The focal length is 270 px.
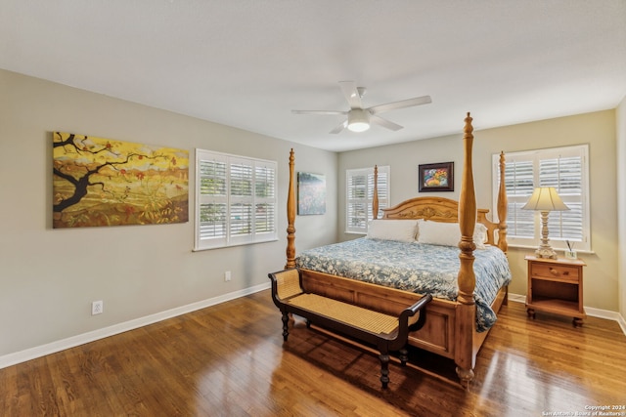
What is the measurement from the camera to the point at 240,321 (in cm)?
321

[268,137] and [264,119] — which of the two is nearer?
[264,119]

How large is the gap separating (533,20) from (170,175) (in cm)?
363

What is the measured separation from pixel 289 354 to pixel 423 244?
238 cm

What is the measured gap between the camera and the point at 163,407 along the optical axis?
1.86 m

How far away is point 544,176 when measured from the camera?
3668mm

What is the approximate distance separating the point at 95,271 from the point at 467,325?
3514mm

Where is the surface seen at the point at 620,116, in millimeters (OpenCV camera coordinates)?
(3428, -1025, 3014)

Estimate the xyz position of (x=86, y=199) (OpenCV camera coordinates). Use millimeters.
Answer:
(-2276, -88, 2719)

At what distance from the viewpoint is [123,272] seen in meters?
3.00

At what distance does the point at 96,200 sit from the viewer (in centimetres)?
278

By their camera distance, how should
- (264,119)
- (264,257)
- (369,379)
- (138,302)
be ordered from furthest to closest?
(264,257) > (264,119) > (138,302) > (369,379)

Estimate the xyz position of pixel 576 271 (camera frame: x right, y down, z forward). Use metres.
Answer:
(3.01, 0.72, 3.09)

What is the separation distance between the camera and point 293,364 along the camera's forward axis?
234cm

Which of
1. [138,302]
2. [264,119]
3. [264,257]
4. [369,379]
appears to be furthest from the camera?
[264,257]

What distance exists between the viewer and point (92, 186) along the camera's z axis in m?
2.75

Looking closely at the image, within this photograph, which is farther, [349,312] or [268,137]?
[268,137]

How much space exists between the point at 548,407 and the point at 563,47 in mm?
2548

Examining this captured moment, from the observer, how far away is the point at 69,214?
2.63m

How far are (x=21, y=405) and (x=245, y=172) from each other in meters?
3.18

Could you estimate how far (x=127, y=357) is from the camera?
246 centimetres

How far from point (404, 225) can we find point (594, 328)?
2.34m

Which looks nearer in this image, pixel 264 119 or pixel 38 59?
pixel 38 59
